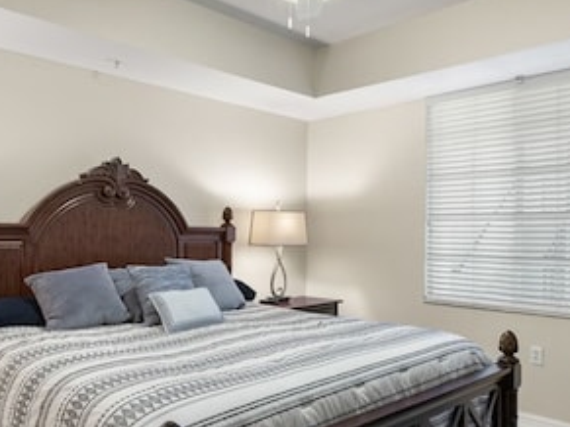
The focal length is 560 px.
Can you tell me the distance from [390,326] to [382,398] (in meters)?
1.03

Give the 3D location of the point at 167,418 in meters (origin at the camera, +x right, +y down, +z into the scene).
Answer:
(-0.35, 0.60, 1.61)

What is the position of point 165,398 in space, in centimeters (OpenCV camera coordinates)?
(-38, 59, 175)

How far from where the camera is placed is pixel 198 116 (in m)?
4.37

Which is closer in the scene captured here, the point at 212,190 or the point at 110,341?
the point at 110,341

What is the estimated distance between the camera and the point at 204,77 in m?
3.92

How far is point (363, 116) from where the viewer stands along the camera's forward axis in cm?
485

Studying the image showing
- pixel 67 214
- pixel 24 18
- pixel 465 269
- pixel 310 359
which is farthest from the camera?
pixel 465 269

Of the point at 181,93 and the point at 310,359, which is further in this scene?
the point at 181,93

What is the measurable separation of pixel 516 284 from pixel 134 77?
3.00 metres

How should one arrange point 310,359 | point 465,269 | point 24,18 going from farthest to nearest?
point 465,269 → point 24,18 → point 310,359

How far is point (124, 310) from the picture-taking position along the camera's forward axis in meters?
3.13

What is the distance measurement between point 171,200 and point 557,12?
2.69 m

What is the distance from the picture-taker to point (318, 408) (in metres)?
1.86

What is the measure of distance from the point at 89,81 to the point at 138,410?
264 cm

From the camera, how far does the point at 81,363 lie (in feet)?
7.01

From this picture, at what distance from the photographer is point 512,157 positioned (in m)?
4.01

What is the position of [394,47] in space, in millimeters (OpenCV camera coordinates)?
(747, -1136, 4006)

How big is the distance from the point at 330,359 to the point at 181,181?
2.33 metres

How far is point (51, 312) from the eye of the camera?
2.93 metres

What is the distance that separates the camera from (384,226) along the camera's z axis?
15.2 feet

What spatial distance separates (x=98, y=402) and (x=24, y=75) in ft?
7.86
